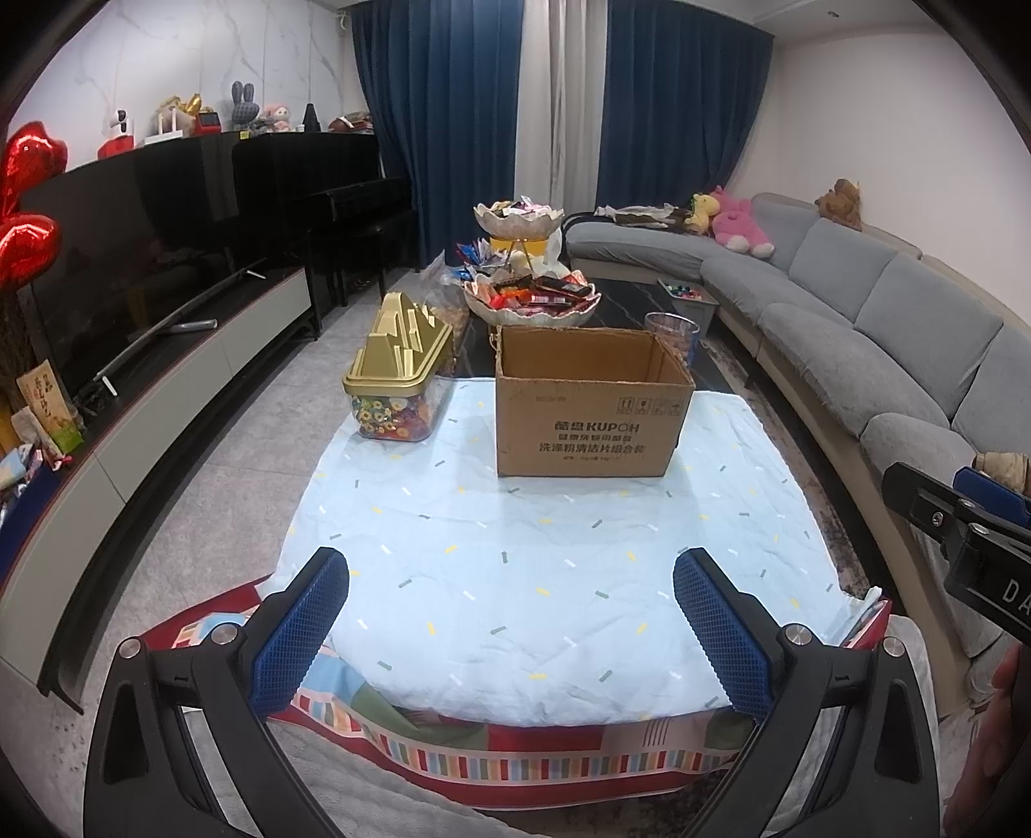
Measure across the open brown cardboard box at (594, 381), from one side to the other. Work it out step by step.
Physical size ~ 20.9 cm
Edge pixels: (593, 477), (595, 328)
Size in pixels = sqrt((595 - 593)**2 + (477 - 328)**2) = 149 px
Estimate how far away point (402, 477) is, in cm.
51.7
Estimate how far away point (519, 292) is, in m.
0.74
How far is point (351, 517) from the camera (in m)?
0.46
